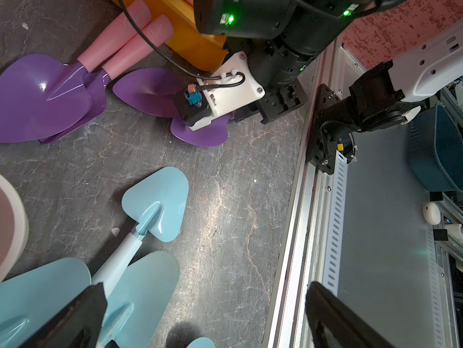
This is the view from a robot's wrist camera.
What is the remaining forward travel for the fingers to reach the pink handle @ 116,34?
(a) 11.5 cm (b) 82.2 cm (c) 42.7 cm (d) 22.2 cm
d
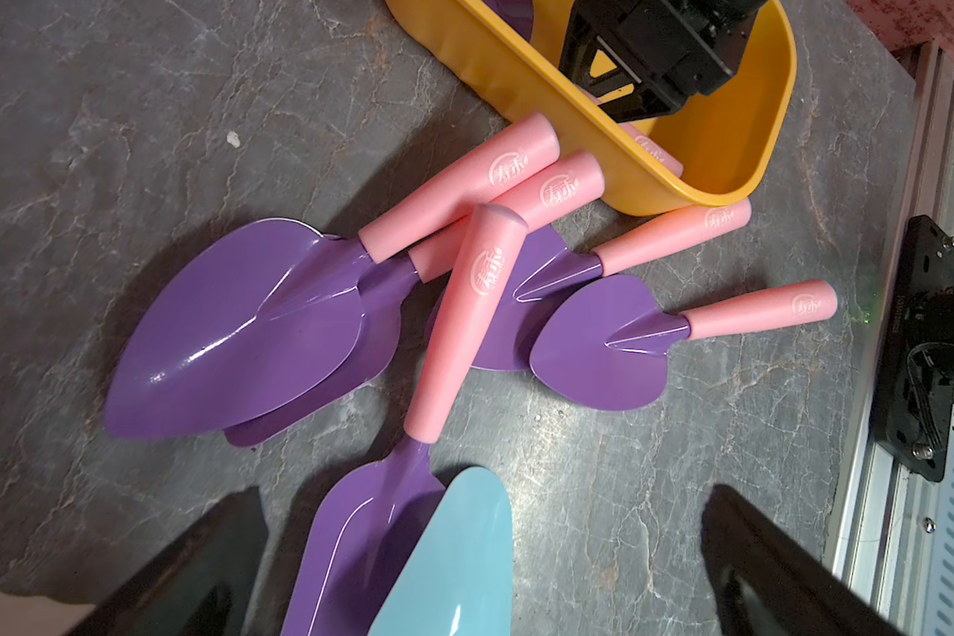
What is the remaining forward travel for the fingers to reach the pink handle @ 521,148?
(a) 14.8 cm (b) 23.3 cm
a
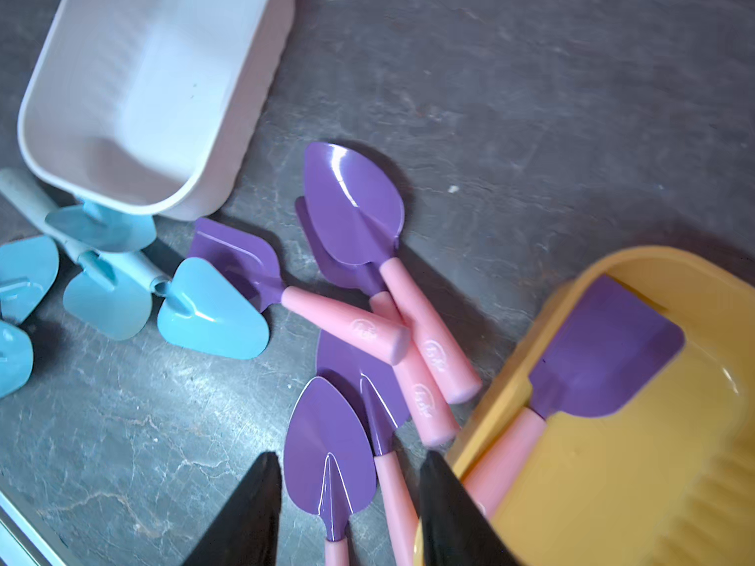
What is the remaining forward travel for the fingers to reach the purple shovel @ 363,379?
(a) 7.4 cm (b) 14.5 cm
b
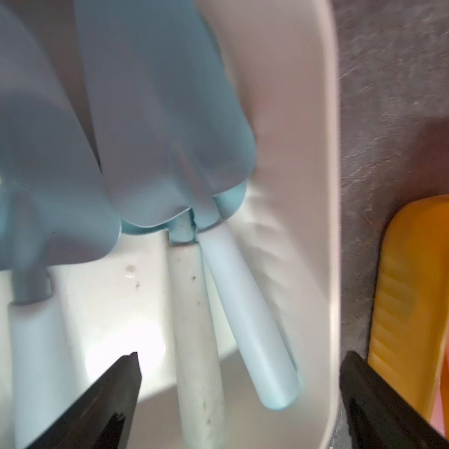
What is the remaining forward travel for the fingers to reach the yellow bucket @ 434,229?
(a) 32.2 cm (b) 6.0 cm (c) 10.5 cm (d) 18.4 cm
c
